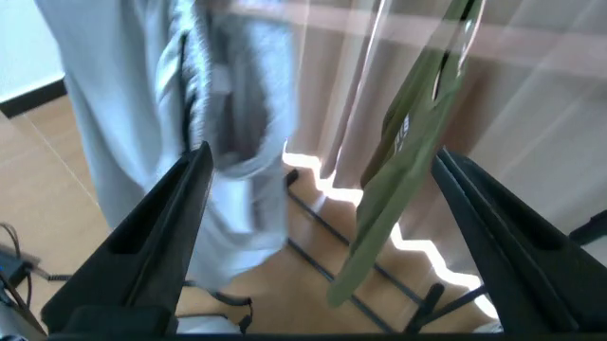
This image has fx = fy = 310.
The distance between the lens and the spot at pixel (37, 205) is 118 cm.
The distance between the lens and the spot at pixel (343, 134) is 109 cm.
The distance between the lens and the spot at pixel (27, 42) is 138 cm.
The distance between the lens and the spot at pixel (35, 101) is 144 cm.
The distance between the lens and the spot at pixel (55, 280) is 103 cm.
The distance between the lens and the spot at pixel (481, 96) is 65 cm.
